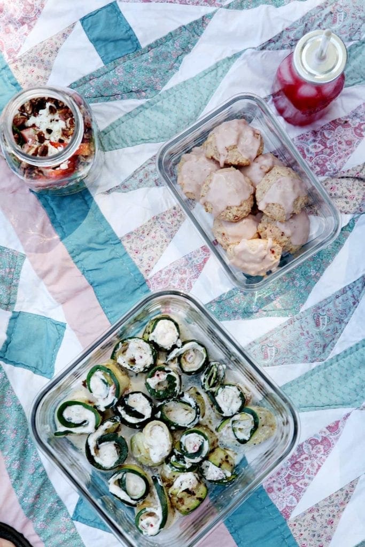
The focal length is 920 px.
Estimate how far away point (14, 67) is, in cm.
104.7
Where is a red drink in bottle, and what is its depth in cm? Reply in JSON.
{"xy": [310, 78], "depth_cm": 94.3}
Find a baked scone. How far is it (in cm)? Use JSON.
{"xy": [233, 143], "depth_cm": 96.5}
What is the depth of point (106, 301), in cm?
104.0
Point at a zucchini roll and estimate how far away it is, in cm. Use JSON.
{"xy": [154, 510], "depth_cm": 94.3}
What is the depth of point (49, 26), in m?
1.042
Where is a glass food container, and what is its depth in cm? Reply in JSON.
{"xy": [282, 152], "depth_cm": 102.3}
